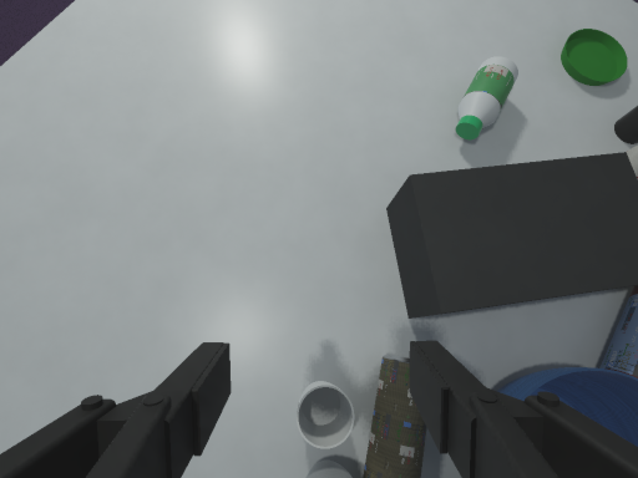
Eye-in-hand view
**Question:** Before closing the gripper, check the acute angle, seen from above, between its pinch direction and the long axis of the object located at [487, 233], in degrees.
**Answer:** 8 degrees

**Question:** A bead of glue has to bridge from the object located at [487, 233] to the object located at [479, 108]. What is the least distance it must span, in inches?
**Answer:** 2.9 inches

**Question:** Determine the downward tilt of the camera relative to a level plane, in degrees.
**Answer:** 74 degrees

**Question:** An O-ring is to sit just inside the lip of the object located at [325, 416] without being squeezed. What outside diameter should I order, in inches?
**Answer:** 1.9 inches

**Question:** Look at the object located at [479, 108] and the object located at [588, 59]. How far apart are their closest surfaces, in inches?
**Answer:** 4.1 inches

